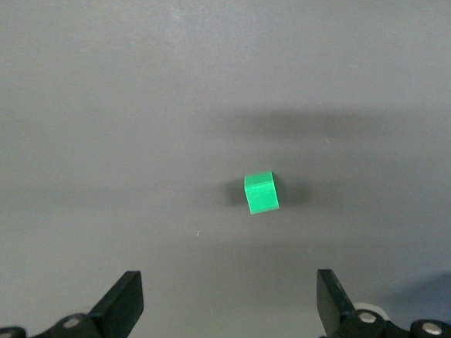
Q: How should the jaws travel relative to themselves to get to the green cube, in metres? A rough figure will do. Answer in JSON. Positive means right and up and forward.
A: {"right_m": 0.02, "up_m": 0.03, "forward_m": 0.19}
